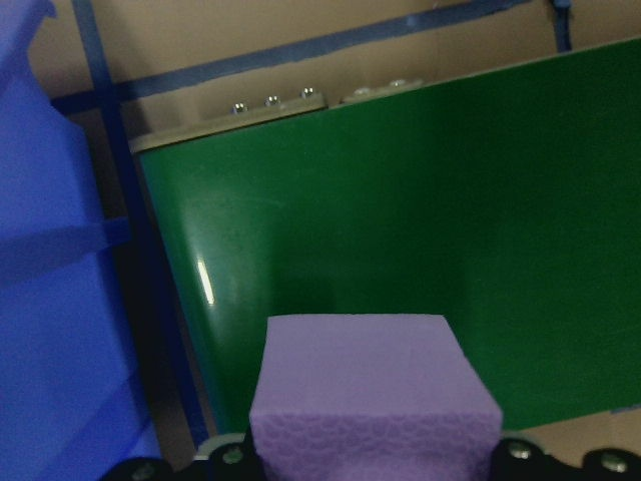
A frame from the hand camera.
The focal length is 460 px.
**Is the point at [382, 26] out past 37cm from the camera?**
no

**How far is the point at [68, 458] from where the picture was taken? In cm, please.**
17.5cm

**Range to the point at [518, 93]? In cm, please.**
18.0cm

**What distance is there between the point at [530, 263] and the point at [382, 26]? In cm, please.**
14.3cm

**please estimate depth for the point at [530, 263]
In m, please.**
0.188m

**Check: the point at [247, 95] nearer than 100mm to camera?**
no

